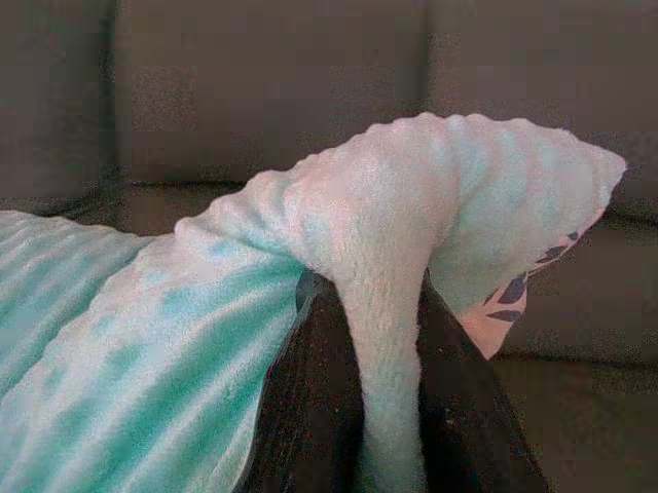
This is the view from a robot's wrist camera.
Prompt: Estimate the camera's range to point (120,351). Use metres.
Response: 0.09 m

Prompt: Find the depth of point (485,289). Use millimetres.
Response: 132 mm

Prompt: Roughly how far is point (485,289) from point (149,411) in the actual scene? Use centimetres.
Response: 10 cm

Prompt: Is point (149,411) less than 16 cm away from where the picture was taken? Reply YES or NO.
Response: YES

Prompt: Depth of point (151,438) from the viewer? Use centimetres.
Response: 9 cm

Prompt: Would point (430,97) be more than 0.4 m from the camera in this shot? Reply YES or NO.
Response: YES

